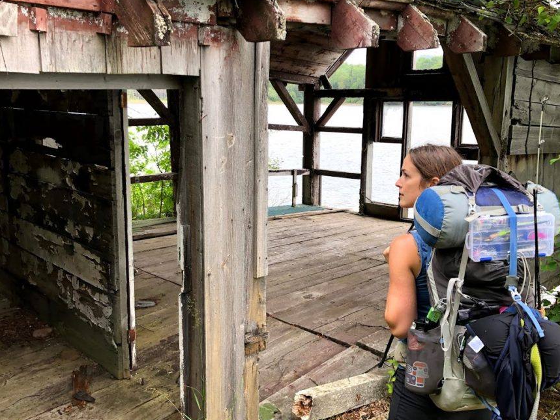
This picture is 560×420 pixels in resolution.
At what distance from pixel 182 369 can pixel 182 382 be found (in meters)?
0.08

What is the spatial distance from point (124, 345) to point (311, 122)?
7942 mm

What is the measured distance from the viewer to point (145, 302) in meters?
5.42

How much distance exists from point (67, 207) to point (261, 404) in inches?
80.9

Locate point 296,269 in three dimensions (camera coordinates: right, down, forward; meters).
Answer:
(0.22, 0.76, 6.65)

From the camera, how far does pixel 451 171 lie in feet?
6.58

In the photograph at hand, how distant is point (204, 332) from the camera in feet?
8.90

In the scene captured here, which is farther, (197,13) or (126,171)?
(126,171)

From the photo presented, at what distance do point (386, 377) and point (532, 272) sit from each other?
2.14 m

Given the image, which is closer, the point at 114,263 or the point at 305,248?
the point at 114,263

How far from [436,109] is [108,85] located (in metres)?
10.2

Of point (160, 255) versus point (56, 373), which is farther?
point (160, 255)

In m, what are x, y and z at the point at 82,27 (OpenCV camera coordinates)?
(-0.78, -0.72, 2.08)

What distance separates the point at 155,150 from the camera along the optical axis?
36.8ft

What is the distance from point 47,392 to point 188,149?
229cm

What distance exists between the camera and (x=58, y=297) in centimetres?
439

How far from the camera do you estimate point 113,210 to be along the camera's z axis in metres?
3.52

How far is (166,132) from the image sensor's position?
35.6 feet

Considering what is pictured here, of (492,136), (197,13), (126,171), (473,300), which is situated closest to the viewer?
(473,300)

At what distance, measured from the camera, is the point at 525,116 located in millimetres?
5452

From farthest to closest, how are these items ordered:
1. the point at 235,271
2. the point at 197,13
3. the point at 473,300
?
1. the point at 235,271
2. the point at 197,13
3. the point at 473,300

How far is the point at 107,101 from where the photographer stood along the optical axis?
340 centimetres

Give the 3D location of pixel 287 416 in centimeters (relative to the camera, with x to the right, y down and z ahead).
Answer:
(5, 137, 348)
